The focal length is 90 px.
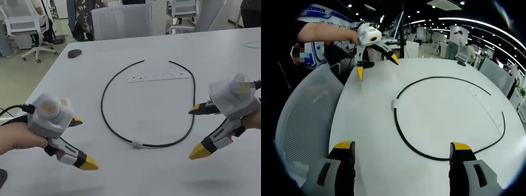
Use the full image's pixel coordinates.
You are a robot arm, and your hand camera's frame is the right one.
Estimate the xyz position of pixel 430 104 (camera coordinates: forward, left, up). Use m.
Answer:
(0.263, -0.101, -0.012)

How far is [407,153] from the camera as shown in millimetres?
159

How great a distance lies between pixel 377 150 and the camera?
166 millimetres

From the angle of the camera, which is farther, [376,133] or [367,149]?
[376,133]

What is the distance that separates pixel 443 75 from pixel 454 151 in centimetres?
43.8

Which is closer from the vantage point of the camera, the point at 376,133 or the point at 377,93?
the point at 376,133

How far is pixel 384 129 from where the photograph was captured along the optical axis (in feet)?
0.672

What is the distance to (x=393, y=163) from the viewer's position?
14.4cm

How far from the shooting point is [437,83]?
1.165 ft

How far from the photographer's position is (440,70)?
1.540 ft

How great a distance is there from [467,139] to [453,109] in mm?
111

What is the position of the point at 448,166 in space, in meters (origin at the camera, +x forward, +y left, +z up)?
(0.125, -0.110, -0.144)

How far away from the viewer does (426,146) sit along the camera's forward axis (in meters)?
0.170

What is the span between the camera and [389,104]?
26.5 cm

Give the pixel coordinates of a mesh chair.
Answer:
(307, 110)

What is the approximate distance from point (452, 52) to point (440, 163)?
149.56 inches

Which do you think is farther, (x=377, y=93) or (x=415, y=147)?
(x=377, y=93)

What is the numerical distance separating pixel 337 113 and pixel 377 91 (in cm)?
16.9
